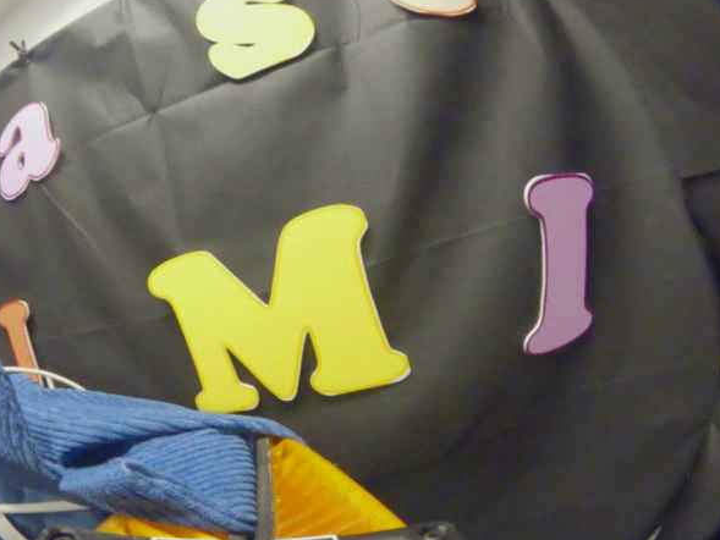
What's the distance between pixel (x=196, y=342) and pixel (x=37, y=42) (millimetres)? A rough figure will do. Digits only.
990

What depth does the camera see pixel (x=92, y=229) at (millimetres)? A rough figure will do. Digits only.
574

Estimate the true distance between pixel (x=186, y=169) and pixel (x=92, y=229). [millimetres] A rough figure will do. Digits only.
220

Checking: how far is pixel (x=196, y=342) from my camera right now (millimetres)? A rough figure will do. Digits only.
554

